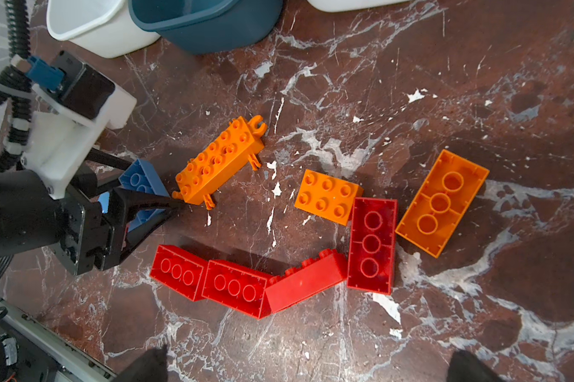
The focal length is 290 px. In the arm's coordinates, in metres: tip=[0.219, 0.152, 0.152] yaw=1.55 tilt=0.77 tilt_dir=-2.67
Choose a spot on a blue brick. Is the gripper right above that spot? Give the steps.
Blue brick: at (140, 178)
Where the gripper would land: (376, 302)
Error right in the image ≈ -0.234 m
Error up in the image ≈ 0.109 m
Image right, in the arm's axes = (cos(yaw), sin(yaw)) = (cos(1.55), sin(1.55)) = (0.021, 1.000)
Image up, in the arm's axes = (-sin(yaw), cos(yaw)) = (-1.000, 0.021)
Move = error right * image right + error up * image up = -0.234 * (0.021, 1.000) + 0.109 * (-1.000, 0.021) = (-0.114, -0.232) m
New position = tip + move = (0.219, 0.152) + (-0.114, -0.232) = (0.105, -0.080) m
Distance to move = sqrt((-0.114)^2 + (-0.232)^2) = 0.258 m
Lined up (within 0.02 m)? 0.258 >= 0.02, so no
